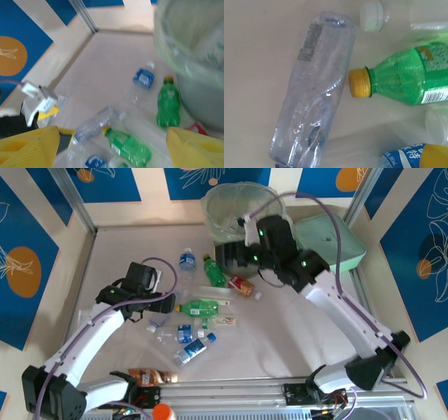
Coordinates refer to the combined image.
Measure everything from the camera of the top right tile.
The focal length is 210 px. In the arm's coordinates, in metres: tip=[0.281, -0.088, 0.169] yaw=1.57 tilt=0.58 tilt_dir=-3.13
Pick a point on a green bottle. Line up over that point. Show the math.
Green bottle: pixel (418, 76)
Spot straight below the gripper: (315, 129)
Offset right in the picture ≈ 0.094 m
Offset up in the picture ≈ 0.047 m
Picture right, in the arm's axes = (cos(yaw), sin(yaw)) = (cos(1.57), sin(1.57)) = (0.001, 1.000)
Picture up, in the arm's axes = (-sin(yaw), cos(yaw)) = (-1.000, 0.001)
Move = offset right × picture right + offset up × picture up = 0.094 × (0.001, 1.000) + 0.047 × (-1.000, 0.001) = (-0.047, 0.094) m
Goal = tip + move = (0.281, -0.088) + (-0.047, 0.094) = (0.234, 0.006) m
Length of the move = √((-0.047)² + 0.094²) = 0.105 m
Lined up before the move (within 0.02 m)? 0.105 ≥ 0.02, so no
